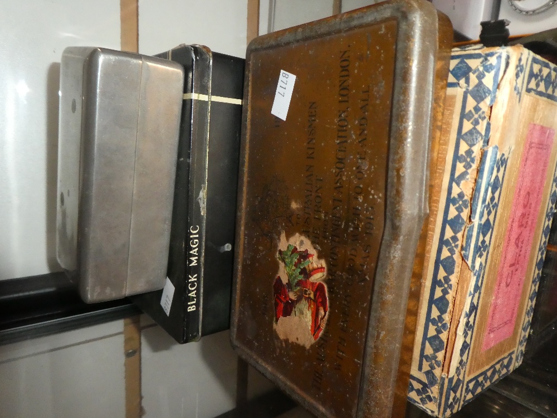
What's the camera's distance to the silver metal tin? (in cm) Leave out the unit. 29.2
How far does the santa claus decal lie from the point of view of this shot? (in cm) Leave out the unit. 27.9
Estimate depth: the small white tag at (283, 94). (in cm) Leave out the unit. 28.8
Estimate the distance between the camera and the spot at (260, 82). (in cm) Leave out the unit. 30.6
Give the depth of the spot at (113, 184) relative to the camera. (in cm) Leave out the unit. 29.2
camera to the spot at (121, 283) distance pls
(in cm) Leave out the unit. 30.9
